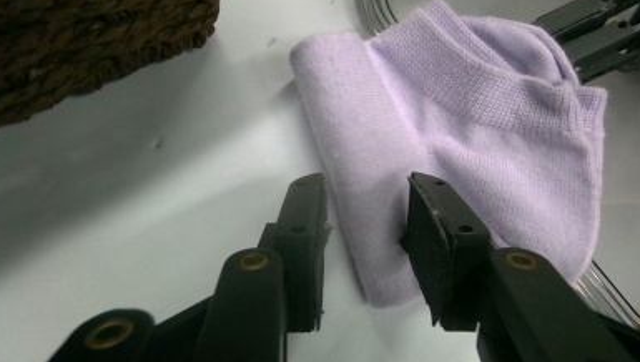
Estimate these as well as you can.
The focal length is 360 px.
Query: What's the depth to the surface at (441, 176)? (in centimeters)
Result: 10.0cm
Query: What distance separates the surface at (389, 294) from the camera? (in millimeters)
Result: 95mm
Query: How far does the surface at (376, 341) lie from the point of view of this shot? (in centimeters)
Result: 10.6cm
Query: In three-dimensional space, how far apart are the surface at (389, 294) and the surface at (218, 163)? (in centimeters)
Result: 6.1cm
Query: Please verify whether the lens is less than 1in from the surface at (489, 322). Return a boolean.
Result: False
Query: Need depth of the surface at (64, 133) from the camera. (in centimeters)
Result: 9.6cm
